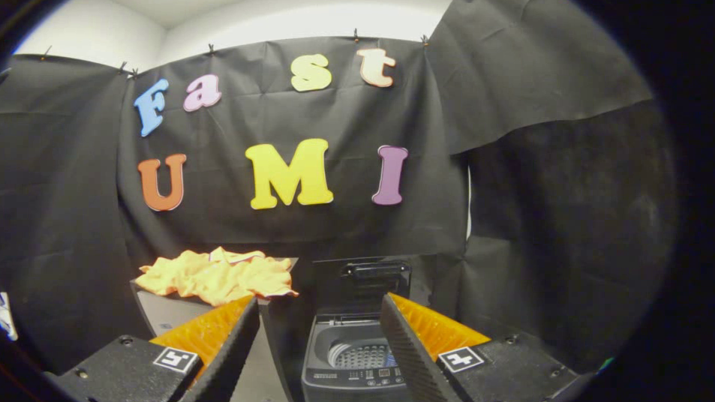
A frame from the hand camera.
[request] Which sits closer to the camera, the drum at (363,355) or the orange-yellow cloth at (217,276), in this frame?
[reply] orange-yellow cloth
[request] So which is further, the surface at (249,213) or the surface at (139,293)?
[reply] surface at (249,213)
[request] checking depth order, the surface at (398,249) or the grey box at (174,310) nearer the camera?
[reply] grey box at (174,310)
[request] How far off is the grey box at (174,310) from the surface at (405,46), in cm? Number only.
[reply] 151.0
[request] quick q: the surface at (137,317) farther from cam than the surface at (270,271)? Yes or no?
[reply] Yes
